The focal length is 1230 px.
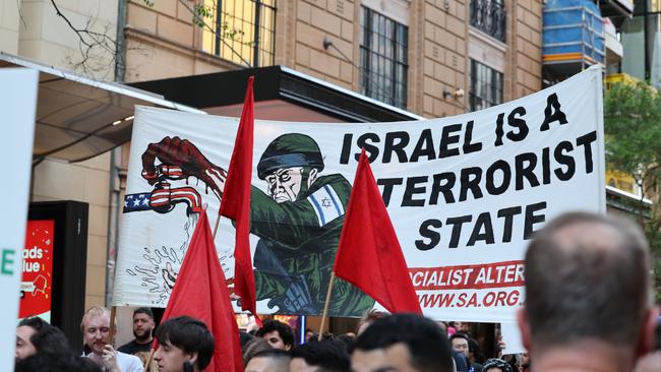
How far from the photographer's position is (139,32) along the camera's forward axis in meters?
19.6

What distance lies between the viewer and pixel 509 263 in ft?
30.3

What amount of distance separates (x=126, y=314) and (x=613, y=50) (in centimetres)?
2613

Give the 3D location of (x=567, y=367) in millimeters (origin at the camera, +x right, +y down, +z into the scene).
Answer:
(485, 371, 2521)

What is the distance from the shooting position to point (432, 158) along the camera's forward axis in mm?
9992

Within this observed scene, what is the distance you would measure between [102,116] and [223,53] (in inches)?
309

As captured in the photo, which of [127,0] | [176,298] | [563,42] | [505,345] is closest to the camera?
[176,298]

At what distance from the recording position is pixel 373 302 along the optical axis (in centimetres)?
980

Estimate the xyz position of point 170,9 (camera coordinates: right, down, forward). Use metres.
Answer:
(-2.68, -2.95, 20.61)

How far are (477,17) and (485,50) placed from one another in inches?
35.3

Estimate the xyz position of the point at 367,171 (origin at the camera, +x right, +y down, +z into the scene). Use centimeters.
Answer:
(26, -10, 864)

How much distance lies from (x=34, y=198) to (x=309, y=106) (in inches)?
162

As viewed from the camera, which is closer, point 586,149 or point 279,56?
point 586,149

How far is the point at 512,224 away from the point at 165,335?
340 centimetres

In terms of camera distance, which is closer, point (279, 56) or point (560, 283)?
point (560, 283)

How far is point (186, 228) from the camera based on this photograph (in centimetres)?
1057

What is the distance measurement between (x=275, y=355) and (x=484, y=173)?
4.14 meters

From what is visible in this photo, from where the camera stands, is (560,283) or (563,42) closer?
(560,283)

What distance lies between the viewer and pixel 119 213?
63.7ft

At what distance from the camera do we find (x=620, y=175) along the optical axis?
33.0 metres

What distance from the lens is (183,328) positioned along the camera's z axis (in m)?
6.87

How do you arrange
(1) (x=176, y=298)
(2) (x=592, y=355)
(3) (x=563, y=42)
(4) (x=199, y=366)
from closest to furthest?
(2) (x=592, y=355) → (4) (x=199, y=366) → (1) (x=176, y=298) → (3) (x=563, y=42)

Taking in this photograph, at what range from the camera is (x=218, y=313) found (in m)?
8.12
